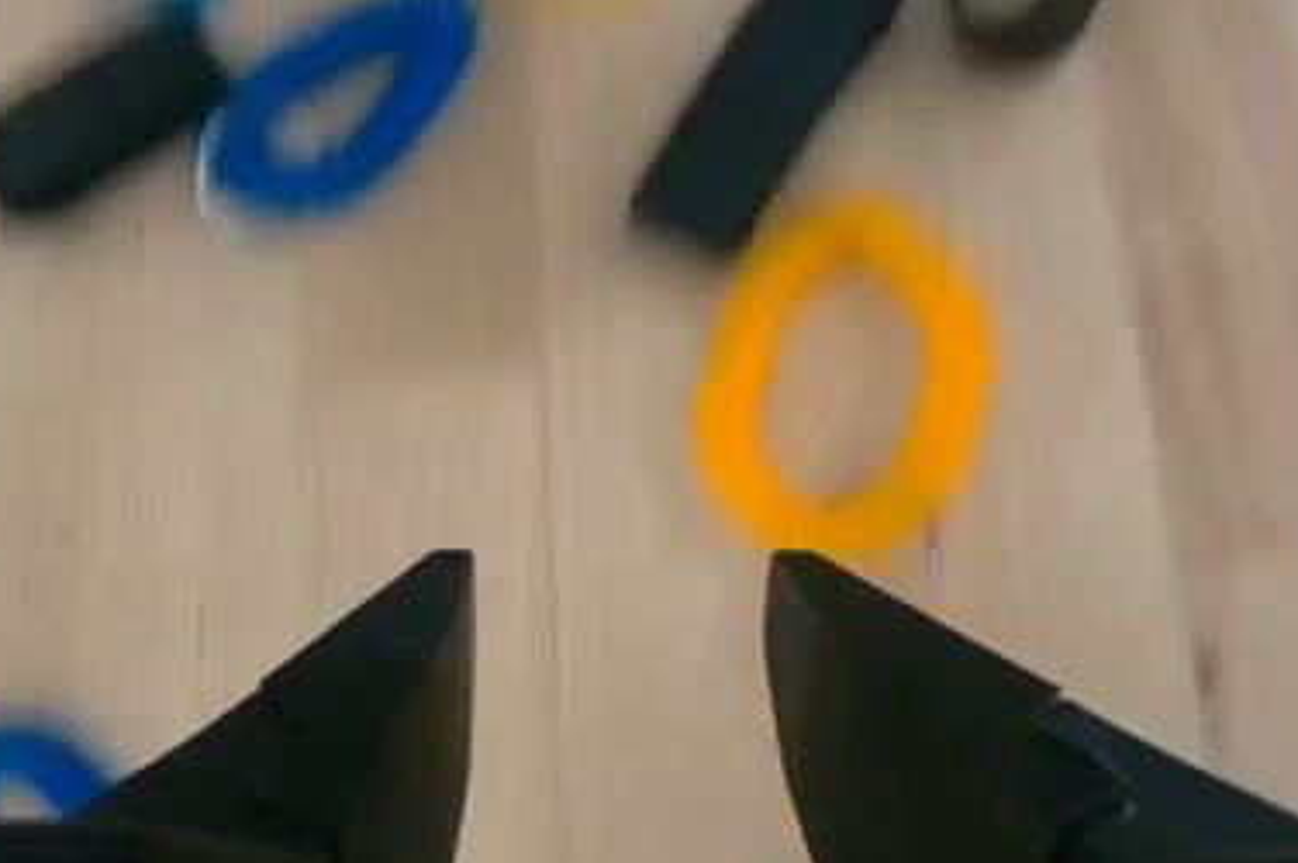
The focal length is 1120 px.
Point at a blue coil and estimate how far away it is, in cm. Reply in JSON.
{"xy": [340, 101], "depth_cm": 21.9}
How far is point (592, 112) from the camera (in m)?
0.20
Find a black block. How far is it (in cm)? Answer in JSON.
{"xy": [768, 88], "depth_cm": 18.3}
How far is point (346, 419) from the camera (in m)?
0.21
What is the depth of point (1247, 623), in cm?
15.9
